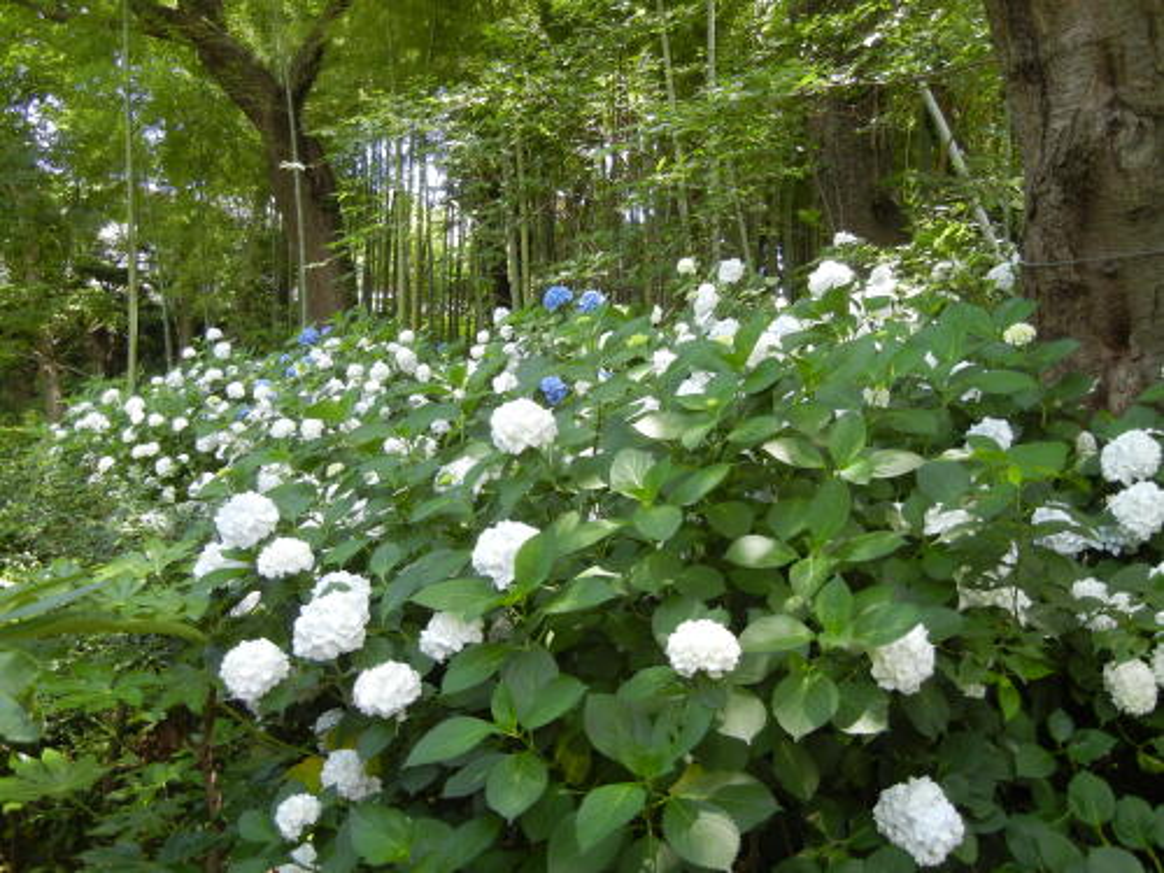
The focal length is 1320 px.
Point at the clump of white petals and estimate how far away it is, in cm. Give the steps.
Location: (331, 627)
Edges: (294, 650), (366, 601)
Apparent size = √((366 - 294)² + (650 - 601)²) = 87 px
Physical size ≈ 17.9 cm
Distance from the camera = focal length · physical size / apparent size = 1320 · 17.9 / 87 = 271.6 cm
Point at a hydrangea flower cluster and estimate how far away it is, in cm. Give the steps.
Location: (704, 648)
Edges: (666, 646), (741, 653)
Apparent size = √((741 - 666)² + (653 - 646)²) = 75 px
Physical size ≈ 13.2 cm
Distance from the camera = focal length · physical size / apparent size = 1320 · 13.2 / 75 = 232.3 cm
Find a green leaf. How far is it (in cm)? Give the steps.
Location: (450, 739)
Edges: (406, 762), (492, 725)
Apparent size = √((492 - 406)² + (762 - 725)²) = 94 px
Physical size ≈ 16.8 cm
Distance from the camera = focal length · physical size / apparent size = 1320 · 16.8 / 94 = 235.9 cm
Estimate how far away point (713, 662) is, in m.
2.323
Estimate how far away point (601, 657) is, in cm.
268.6
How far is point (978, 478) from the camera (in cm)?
277.0
